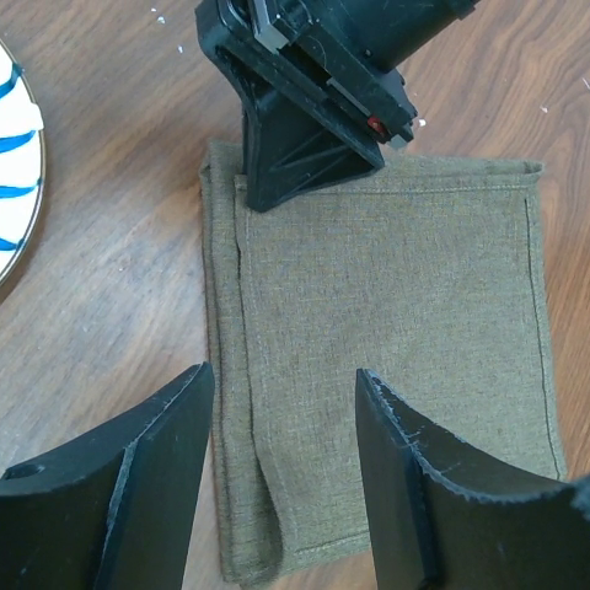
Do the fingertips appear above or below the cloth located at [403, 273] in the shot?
The fingertips appear below the cloth located at [403, 273] in the shot.
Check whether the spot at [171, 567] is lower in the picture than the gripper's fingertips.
Yes.
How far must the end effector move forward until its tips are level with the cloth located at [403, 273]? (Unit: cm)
Around 13.6 cm forward.
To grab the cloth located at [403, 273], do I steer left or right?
right
